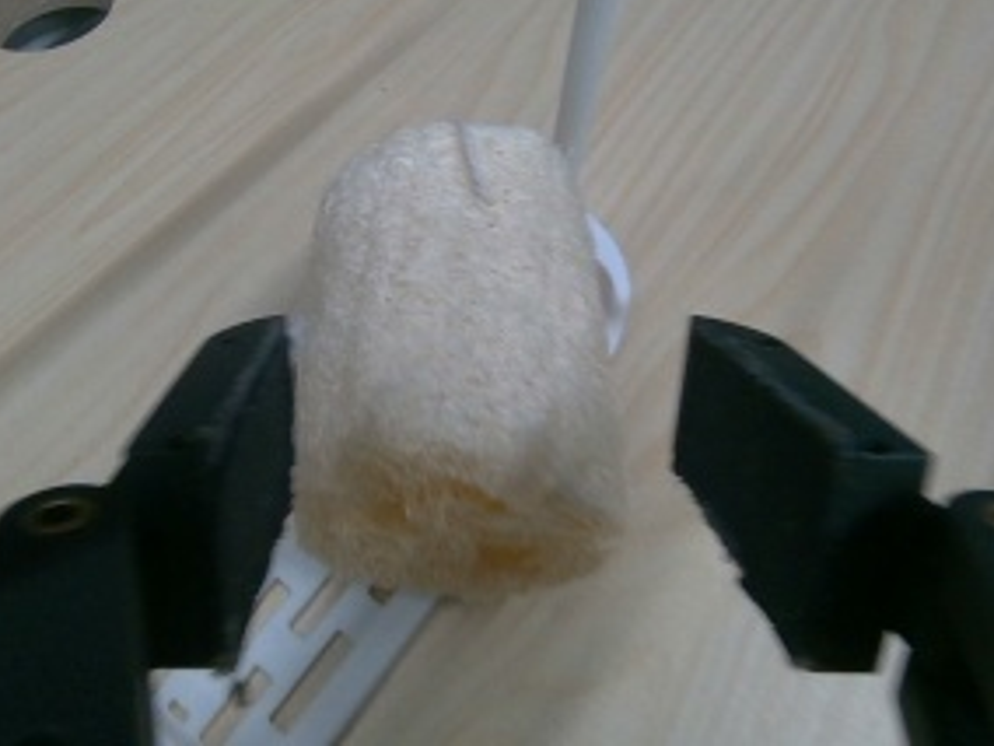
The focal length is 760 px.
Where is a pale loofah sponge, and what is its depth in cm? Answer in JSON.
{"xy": [460, 450], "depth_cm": 12.2}
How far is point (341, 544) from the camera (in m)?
0.14
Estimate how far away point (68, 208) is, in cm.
23.0
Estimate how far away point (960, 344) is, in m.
0.20
